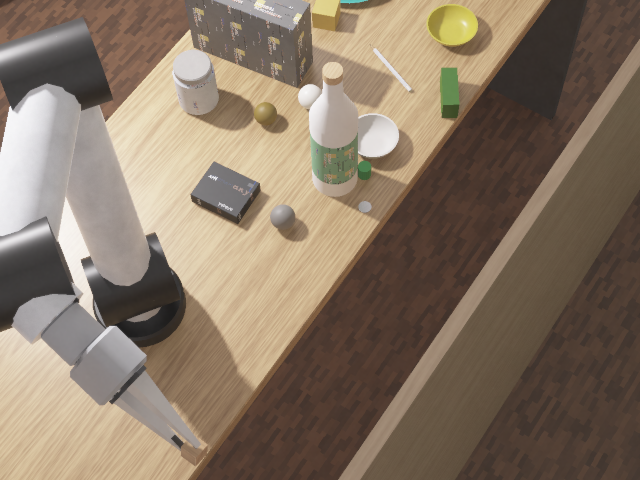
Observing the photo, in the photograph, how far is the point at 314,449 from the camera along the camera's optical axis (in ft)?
7.79

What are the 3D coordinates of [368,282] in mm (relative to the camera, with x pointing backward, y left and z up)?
(-2550, -108, -94)

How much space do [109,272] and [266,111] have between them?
1.464 ft

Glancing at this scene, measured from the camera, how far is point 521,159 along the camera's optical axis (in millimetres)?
2690

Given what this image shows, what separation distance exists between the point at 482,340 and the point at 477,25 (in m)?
0.70

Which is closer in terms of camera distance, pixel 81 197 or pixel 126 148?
pixel 81 197

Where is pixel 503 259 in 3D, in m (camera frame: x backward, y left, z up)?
(-1.385, -0.221, -0.024)

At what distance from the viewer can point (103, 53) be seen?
2.86 metres

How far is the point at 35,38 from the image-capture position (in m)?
1.39

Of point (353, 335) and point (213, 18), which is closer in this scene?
point (213, 18)

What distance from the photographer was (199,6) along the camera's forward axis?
76.47 inches

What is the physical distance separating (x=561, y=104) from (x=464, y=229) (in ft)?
1.38

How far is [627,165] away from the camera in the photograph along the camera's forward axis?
6.826 feet

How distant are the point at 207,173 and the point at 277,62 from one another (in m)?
0.23

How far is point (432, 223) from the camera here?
261.6 centimetres

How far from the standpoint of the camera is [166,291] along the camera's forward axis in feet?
5.60

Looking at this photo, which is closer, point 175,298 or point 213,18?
point 175,298
